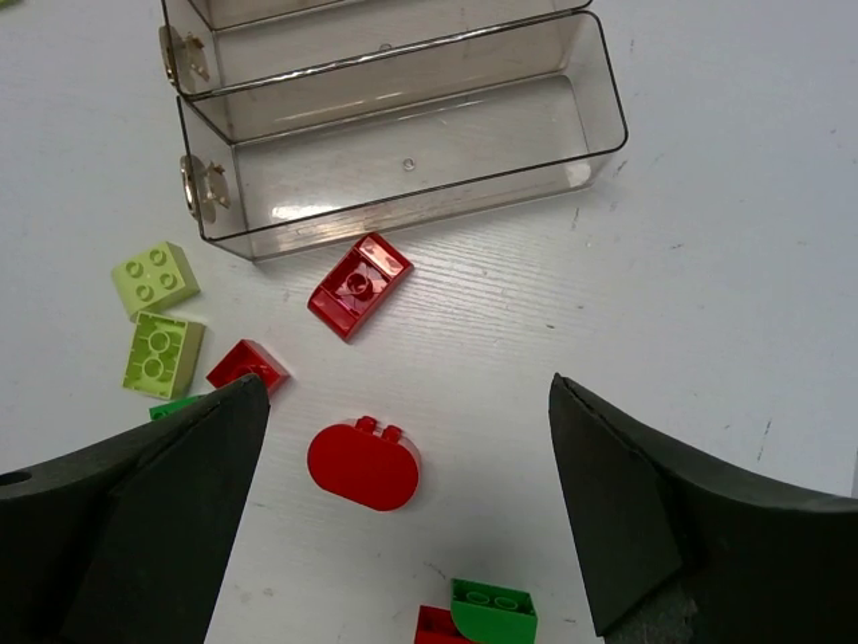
end effector to the red square plastic brick near (368, 274) axial (mm)	143
gap fingertips the green brick near (156, 278) (mm)	235
range to the red lego near (368, 466) from gripper tips (mm)	155
